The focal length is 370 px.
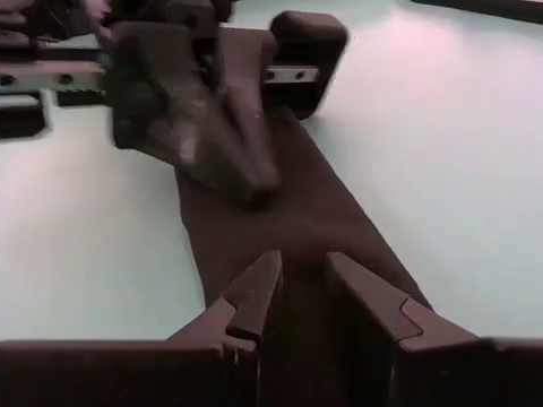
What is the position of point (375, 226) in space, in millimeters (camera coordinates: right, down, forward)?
(37, 8, 134)

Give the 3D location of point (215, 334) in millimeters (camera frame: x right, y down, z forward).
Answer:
(-9, 22, 60)

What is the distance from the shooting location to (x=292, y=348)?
102 mm

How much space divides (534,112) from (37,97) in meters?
0.233

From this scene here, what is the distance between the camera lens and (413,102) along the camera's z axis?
0.652 ft

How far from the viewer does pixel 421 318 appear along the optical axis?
2.61 inches

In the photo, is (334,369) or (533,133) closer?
(334,369)

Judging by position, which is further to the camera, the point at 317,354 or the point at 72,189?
the point at 72,189

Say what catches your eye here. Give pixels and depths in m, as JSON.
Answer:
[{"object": "strip", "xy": [296, 221], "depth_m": 0.142}]

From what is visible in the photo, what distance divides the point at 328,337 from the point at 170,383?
7.6 centimetres

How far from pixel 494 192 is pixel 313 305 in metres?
0.085

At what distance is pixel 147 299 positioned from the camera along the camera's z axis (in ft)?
0.401

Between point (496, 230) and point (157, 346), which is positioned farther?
point (496, 230)

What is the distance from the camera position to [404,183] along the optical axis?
5.93 inches

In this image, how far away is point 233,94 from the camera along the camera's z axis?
146 millimetres

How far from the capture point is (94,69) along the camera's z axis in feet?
0.524

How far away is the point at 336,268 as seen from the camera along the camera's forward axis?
0.304ft

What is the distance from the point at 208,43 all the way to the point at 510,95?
157 millimetres
